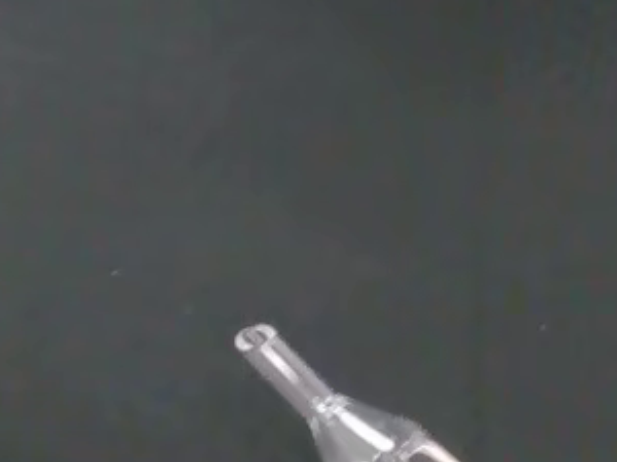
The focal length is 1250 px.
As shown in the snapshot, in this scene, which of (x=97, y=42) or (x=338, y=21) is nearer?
(x=97, y=42)

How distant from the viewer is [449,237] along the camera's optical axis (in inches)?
18.71

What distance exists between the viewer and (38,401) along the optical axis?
1.236 feet

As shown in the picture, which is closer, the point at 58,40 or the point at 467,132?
the point at 58,40

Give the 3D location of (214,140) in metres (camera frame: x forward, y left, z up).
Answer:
(0.450, 0.034, 0.033)

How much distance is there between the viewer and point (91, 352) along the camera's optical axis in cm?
39.1

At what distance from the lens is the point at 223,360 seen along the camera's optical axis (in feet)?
1.34

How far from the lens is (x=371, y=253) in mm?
456

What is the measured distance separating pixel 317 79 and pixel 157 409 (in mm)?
156

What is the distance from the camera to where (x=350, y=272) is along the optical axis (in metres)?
0.45

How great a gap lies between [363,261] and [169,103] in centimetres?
9.0

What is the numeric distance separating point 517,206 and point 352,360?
10.8 cm

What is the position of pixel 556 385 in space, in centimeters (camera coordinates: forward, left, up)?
(46.4, -9.0, -5.6)

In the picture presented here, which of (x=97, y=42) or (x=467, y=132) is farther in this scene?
(x=467, y=132)

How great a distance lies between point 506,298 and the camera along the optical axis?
0.47m

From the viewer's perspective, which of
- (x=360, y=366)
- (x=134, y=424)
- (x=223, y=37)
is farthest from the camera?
(x=223, y=37)

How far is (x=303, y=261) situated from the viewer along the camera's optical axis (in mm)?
441

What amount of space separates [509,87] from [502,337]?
11.8 cm

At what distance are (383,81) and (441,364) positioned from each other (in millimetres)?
120

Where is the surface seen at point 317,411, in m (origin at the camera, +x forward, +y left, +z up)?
(0.402, -0.003, -0.058)

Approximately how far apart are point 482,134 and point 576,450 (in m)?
0.13

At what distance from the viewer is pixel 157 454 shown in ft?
1.26

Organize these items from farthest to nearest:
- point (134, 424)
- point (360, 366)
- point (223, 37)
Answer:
point (223, 37)
point (360, 366)
point (134, 424)
